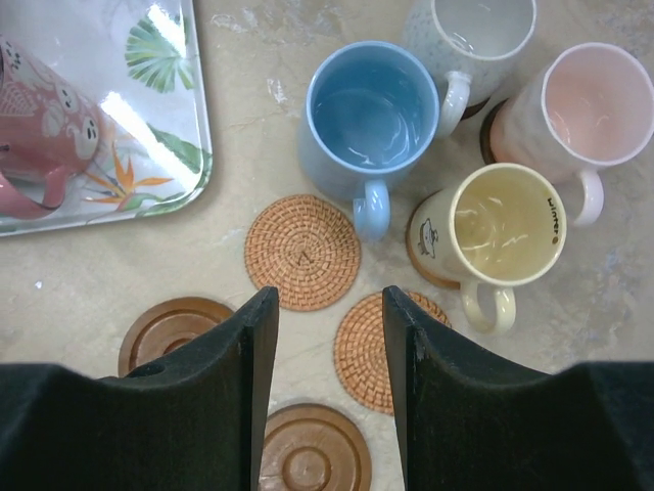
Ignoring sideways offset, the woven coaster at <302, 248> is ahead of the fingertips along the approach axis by 0.14 metres.
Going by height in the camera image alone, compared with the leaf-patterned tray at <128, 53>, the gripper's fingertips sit lower.
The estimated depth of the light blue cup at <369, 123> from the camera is 0.35 metres.
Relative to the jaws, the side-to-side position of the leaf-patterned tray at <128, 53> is 0.17 metres to the left.
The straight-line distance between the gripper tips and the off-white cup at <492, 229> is 0.25 metres.
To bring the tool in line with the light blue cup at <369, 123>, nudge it right.
